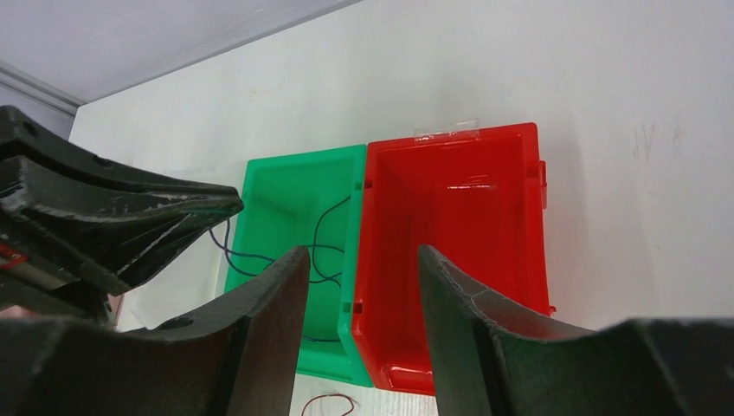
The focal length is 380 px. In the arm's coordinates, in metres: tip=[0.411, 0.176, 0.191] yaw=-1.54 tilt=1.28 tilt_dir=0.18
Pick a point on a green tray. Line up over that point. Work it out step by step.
Green tray: pixel (297, 184)
Where the gripper would land: (460, 300)
Gap right in the picture: about -0.135 m
Gap up in the picture: about 0.109 m
Picture right, in the arm's axes = (cos(yaw), sin(yaw)) = (cos(-1.54), sin(-1.54)) = (0.031, -1.000)
Picture up, in the arm's axes = (-sin(yaw), cos(yaw)) = (1.000, 0.031)
Move = gap right * picture right + gap up * picture up = -0.135 * (0.031, -1.000) + 0.109 * (1.000, 0.031) = (0.105, 0.138) m
Goal = tip + move = (0.411, 0.176) + (0.105, 0.138) = (0.516, 0.314) m
Length of the move = sqrt(0.105^2 + 0.138^2) = 0.173 m
Lined up before moving (within 0.02 m)? 0.173 >= 0.02, so no
